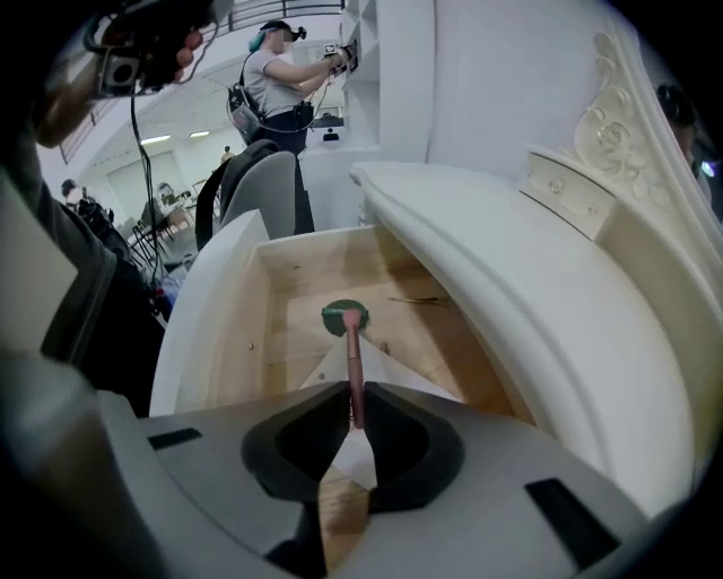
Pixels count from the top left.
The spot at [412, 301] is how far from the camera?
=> About 228 millimeters
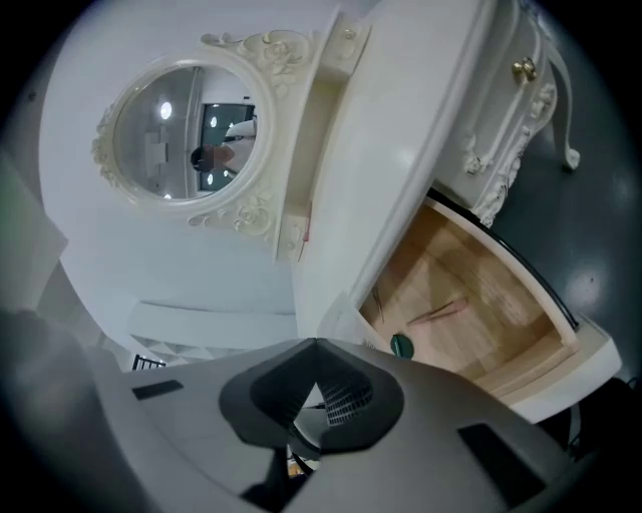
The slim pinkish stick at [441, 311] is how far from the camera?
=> About 183 millimeters
